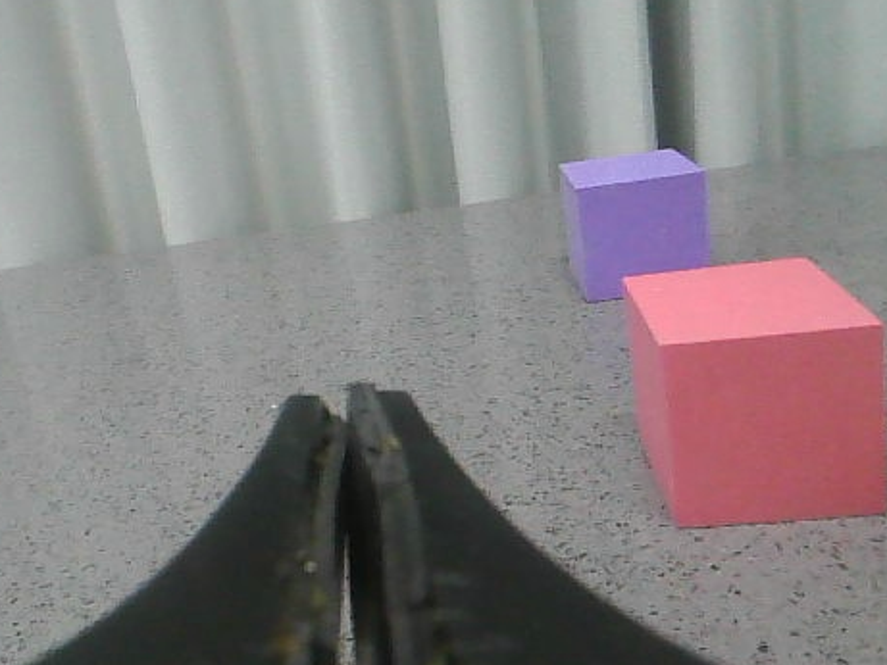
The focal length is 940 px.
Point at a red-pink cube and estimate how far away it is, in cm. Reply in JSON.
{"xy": [757, 356], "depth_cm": 27.0}
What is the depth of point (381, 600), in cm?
8.7
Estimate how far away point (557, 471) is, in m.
0.329
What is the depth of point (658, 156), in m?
0.498
